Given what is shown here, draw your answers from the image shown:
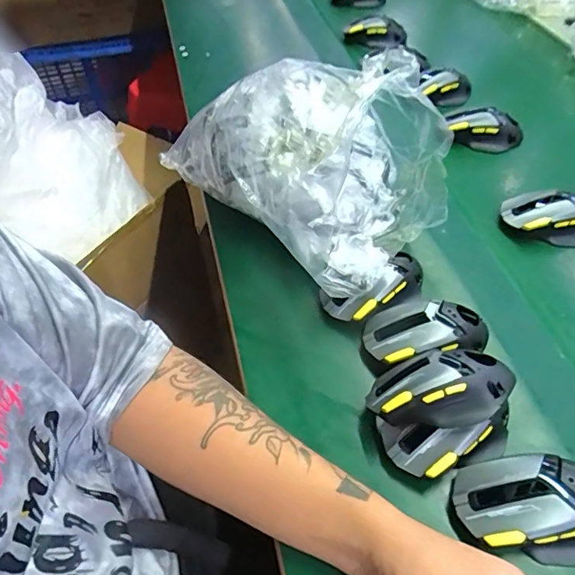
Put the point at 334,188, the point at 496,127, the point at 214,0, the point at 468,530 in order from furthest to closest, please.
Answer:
the point at 214,0 → the point at 496,127 → the point at 334,188 → the point at 468,530

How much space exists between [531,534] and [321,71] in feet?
1.569

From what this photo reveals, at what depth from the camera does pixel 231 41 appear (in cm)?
108.2

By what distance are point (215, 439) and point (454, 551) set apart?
0.586 ft

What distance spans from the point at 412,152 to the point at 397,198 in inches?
2.17

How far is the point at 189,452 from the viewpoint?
0.358 m

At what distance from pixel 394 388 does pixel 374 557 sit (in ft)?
0.426

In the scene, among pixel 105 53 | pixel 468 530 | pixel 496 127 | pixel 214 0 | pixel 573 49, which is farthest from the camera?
pixel 105 53

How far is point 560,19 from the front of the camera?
82.4cm

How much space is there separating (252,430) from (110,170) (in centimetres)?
68.9

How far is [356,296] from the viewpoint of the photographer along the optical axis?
45.5 cm

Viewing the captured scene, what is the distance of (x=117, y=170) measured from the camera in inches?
36.12

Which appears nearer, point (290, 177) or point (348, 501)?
point (348, 501)

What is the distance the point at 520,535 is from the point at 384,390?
13.9cm

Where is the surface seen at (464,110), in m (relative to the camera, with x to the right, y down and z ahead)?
(0.248, -0.247, 0.663)

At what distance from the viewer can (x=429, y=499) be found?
0.380 metres

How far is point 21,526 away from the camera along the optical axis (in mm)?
265

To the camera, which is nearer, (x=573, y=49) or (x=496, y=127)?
(x=496, y=127)

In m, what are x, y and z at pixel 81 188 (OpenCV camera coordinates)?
(-0.347, -0.166, 0.808)

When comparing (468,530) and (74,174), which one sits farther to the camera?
(74,174)

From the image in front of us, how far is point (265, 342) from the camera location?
493 millimetres

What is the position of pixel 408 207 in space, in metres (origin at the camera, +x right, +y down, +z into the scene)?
(0.135, -0.089, 0.529)

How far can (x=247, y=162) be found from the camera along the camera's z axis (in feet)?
1.624
